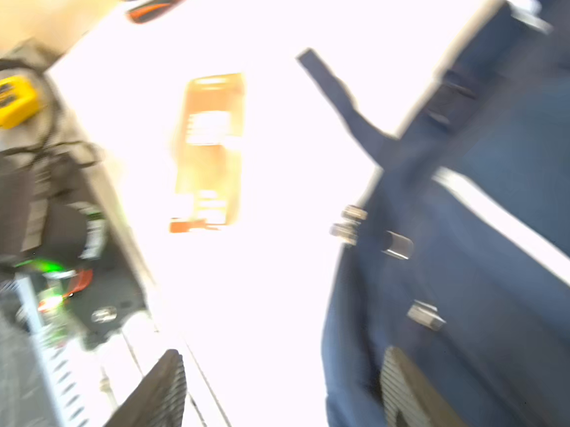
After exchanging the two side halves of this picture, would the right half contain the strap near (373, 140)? No.
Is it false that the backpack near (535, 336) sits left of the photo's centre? Yes.
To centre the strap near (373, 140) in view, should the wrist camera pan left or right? Right.
